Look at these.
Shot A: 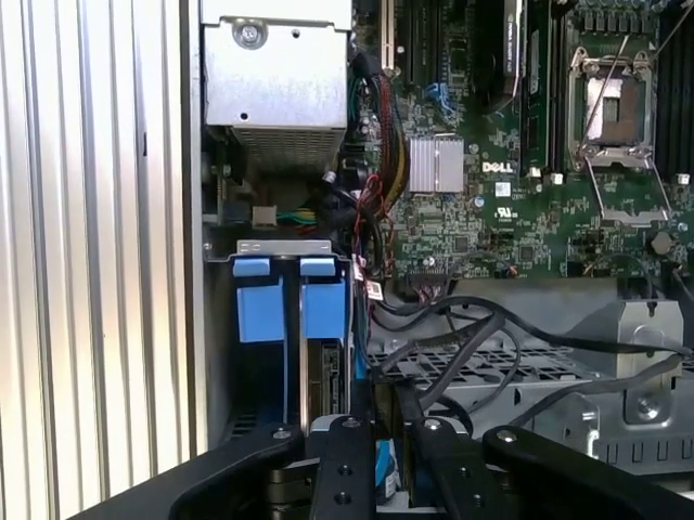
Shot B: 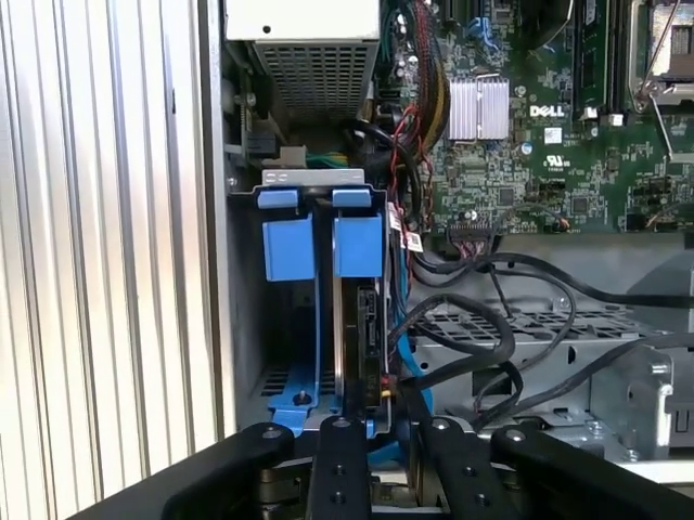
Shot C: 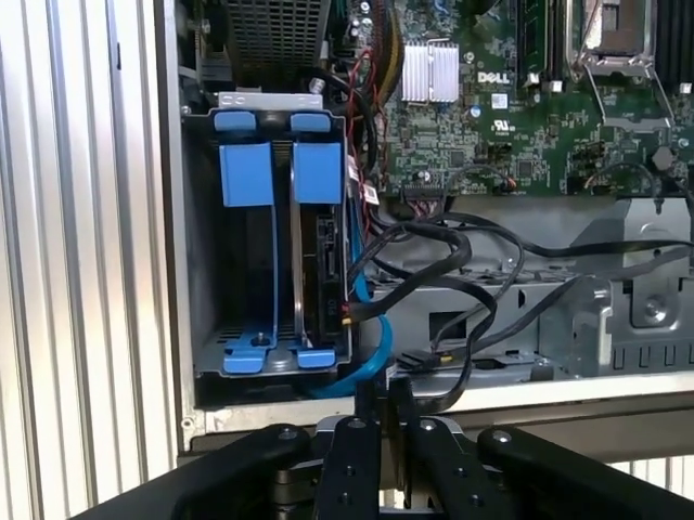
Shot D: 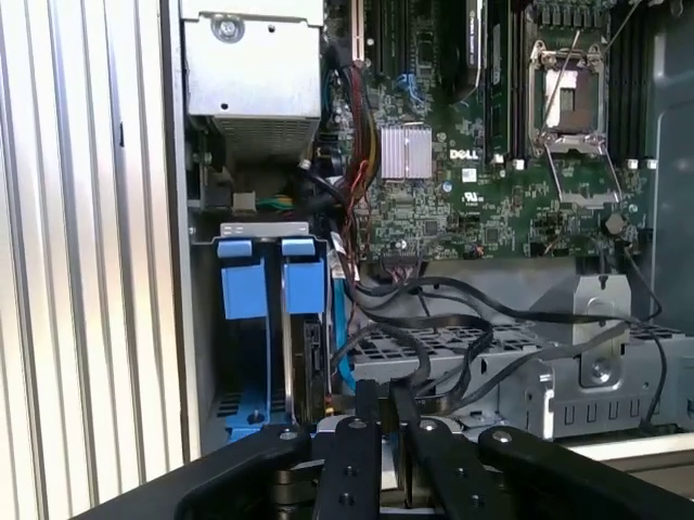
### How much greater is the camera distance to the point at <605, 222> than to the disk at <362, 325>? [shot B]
The point at <605, 222> is farther from the camera than the disk at <362, 325> by 5.4 inches.

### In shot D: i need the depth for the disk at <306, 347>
From the look of it, the disk at <306, 347> is 9.1 inches from the camera.

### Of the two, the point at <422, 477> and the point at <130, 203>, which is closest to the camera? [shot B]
Of the point at <422, 477> and the point at <130, 203>, nearest the camera position is the point at <422, 477>.

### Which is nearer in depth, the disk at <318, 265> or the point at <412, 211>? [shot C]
From the camera's viewpoint, the closer of the disk at <318, 265> and the point at <412, 211> is the disk at <318, 265>.

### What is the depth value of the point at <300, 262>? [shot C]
From the lens, the point at <300, 262> is about 7.7 inches away.

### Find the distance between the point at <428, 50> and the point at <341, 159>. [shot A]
The point at <428, 50> and the point at <341, 159> sit about 4.5 inches from each other.

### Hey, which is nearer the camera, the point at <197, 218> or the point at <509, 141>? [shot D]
When the point at <197, 218> and the point at <509, 141> are compared by distance to the camera, the closer is the point at <197, 218>.

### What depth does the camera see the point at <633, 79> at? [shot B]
Relative to the camera, the point at <633, 79> sits at a depth of 12.7 inches.

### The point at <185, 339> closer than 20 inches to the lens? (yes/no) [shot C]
Yes.

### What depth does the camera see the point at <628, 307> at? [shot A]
The distance from the camera to the point at <628, 307> is 11.5 inches.

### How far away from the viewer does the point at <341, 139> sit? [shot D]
From where the picture was taken, the point at <341, 139> is about 14.0 inches away.

